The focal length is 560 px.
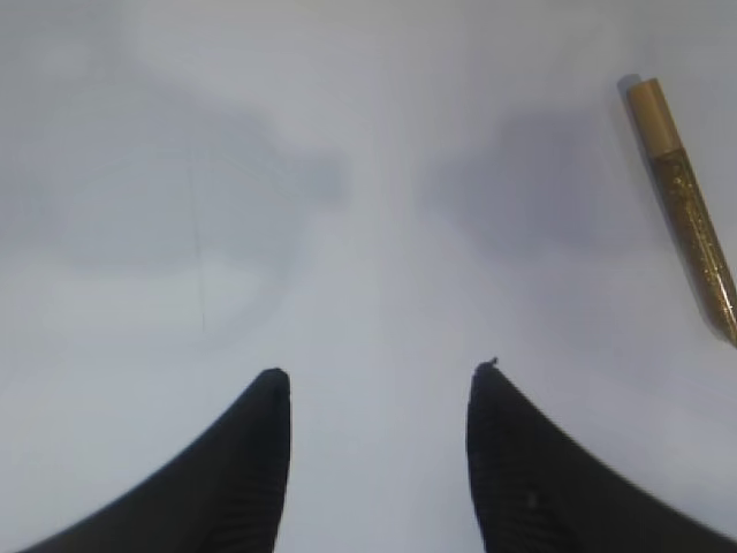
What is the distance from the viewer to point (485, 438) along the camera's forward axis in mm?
104

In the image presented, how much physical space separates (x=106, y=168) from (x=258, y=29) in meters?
0.082

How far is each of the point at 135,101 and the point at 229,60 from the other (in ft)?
0.134

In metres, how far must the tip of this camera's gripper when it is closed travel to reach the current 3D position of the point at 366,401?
0.128

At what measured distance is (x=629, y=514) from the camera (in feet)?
0.226

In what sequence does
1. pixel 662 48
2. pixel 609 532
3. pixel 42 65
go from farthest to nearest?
pixel 662 48 > pixel 42 65 > pixel 609 532

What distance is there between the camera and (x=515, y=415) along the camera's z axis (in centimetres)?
9.6

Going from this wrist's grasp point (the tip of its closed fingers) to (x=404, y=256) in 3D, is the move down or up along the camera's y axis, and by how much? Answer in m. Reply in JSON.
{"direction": "up", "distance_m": 0.032}

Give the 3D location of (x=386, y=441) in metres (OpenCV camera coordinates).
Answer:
(0.008, 0.080, 0.247)

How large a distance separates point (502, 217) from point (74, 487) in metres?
0.211

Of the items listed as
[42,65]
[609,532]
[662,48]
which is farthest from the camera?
[662,48]

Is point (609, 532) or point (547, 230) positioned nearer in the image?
point (609, 532)

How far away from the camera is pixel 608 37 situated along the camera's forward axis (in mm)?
246

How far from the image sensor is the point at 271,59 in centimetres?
23.1

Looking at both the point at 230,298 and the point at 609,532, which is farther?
the point at 230,298

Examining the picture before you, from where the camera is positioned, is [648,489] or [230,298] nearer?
[230,298]

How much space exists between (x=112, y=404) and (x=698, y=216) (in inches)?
10.17

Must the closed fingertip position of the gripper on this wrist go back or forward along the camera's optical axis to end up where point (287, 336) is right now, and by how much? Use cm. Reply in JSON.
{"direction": "forward", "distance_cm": 11.8}

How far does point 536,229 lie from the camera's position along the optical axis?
0.248 meters

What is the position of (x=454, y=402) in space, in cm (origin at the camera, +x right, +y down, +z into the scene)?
(3.8, 6.4, 24.9)

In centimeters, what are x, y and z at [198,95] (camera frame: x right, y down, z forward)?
(-6.8, -6.5, 22.9)

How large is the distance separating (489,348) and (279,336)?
9.2cm

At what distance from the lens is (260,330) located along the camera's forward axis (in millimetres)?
237

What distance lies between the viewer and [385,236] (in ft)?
0.789

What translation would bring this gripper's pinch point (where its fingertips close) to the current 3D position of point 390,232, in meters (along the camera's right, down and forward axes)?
(0.007, -0.043, 0.120)

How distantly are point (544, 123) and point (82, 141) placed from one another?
0.622 ft

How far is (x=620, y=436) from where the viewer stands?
25.9 centimetres
